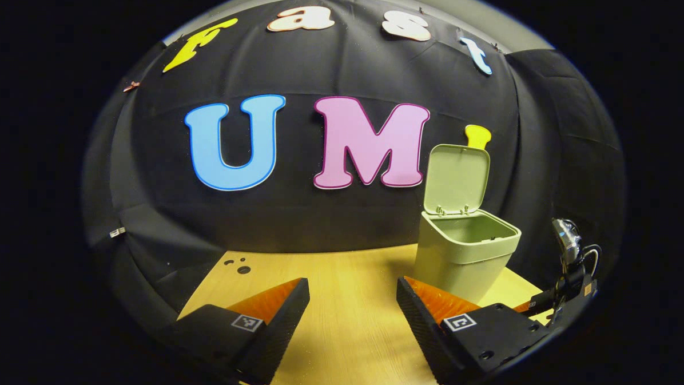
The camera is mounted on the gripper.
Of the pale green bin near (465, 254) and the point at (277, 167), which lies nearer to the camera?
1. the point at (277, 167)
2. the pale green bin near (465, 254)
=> 2. the pale green bin near (465, 254)
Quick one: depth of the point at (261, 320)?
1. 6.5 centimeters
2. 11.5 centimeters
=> 1. 6.5 centimeters
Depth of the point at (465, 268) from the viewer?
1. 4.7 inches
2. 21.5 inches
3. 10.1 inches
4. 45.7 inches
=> 3. 10.1 inches
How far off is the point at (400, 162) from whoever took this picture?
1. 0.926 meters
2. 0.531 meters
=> 2. 0.531 meters
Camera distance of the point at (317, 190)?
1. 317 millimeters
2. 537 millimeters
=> 2. 537 millimeters
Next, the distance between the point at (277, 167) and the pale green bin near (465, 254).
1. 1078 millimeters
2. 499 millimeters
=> 2. 499 millimeters
